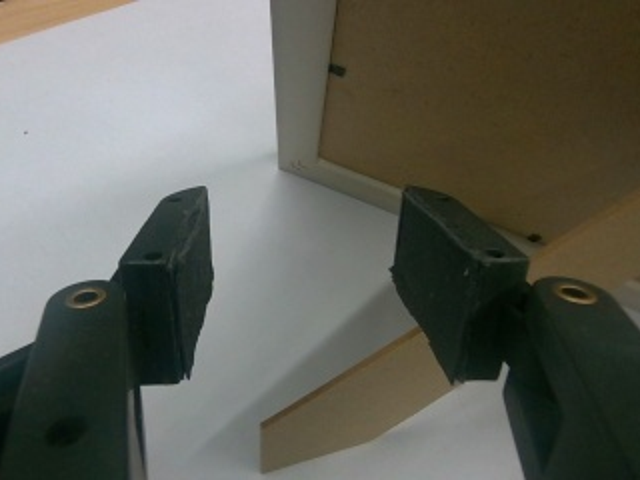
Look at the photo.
- depth check: the spot @ x=355, y=421 beyond the point at x=305, y=101? True or false?
- False.
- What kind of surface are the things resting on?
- They are resting on a plain white surface.
- Let me check the distance from the spot @ x=355, y=421 to the brown backing board @ x=503, y=99. Use inches.
- 5.6 inches.
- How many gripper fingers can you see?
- Two
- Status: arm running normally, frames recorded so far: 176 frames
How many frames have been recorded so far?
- 176 frames
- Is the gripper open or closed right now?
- Open
